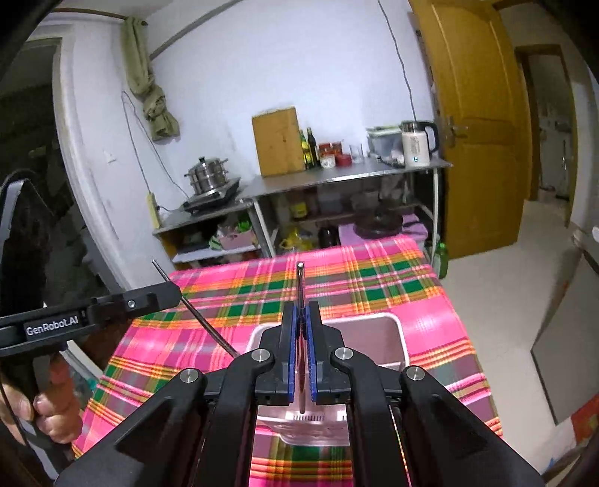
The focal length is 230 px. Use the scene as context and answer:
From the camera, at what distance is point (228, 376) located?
6.7 cm

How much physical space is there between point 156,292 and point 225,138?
64.07 inches

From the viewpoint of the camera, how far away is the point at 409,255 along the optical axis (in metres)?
0.50

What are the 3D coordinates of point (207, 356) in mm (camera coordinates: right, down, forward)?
(-169, 195, 376)

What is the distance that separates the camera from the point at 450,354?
26.1cm

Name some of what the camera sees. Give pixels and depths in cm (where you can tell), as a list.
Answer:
- chopstick (195, 310)
- steel shelf (337, 176): 114.2 cm

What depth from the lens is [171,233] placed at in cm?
143.5

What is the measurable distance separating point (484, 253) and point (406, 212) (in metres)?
0.74

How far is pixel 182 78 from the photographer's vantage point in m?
1.19

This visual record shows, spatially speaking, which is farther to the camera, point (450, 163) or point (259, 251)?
point (259, 251)

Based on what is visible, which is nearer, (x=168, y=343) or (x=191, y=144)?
(x=168, y=343)

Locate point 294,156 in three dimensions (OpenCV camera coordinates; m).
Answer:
(-0.022, -0.627, 1.418)

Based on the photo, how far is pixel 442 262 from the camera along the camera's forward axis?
1245mm

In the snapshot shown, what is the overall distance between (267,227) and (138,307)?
4.059 feet

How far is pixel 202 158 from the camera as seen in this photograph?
1.28m

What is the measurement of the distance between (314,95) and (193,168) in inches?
35.91

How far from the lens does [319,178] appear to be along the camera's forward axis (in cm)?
118.1

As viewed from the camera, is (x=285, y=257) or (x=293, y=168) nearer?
(x=285, y=257)
